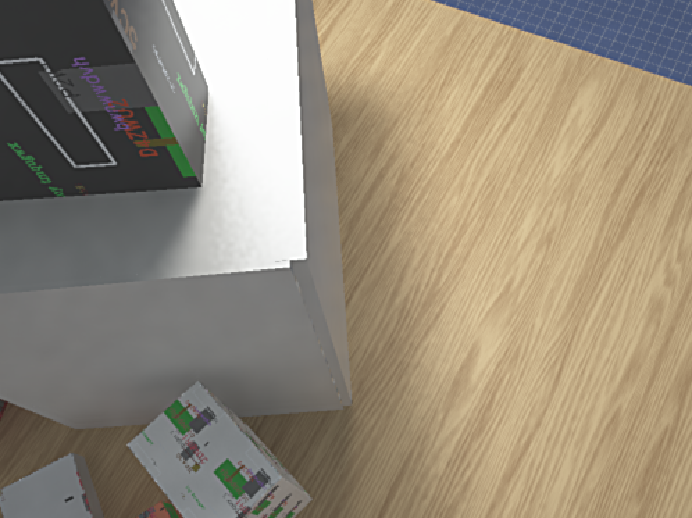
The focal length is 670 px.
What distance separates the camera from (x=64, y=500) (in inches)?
22.90

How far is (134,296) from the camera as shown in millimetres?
346

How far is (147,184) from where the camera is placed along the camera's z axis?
1.123ft

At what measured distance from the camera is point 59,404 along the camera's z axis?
0.544 meters

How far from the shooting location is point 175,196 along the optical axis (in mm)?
347

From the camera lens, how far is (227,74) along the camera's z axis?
1.240ft

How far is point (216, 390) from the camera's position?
534 millimetres

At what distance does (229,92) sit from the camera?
373 mm

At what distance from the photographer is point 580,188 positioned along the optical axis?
70.2cm
